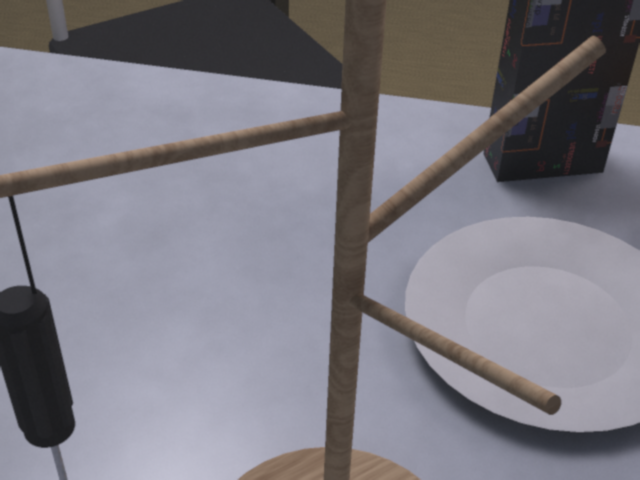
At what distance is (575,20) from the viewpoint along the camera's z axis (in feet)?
2.35

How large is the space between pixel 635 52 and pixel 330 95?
280 mm

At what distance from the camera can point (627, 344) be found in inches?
26.63

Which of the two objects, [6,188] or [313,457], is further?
[313,457]

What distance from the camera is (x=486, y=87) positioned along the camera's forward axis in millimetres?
2547

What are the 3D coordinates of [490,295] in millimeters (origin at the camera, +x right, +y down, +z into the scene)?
(124, 40, 709)

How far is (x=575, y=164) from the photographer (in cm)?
81.3

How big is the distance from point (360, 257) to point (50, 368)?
0.410ft

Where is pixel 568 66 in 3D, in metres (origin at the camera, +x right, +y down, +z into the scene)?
(0.098, -0.069, 0.385)

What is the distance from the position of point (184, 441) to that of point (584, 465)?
0.822 ft

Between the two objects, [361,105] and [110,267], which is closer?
[361,105]

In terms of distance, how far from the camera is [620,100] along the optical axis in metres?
0.78

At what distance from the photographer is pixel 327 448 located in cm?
46.6

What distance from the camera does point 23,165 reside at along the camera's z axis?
2.673ft

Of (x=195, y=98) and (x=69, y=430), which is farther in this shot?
(x=195, y=98)

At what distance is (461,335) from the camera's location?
0.68 meters

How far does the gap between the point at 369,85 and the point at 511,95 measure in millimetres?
457
